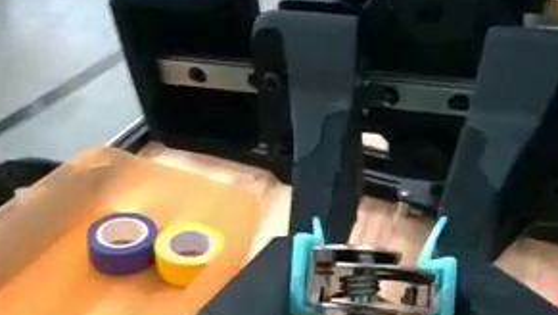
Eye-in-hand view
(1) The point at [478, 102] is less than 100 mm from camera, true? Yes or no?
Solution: no
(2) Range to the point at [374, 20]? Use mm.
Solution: 182
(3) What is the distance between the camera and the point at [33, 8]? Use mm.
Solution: 3553
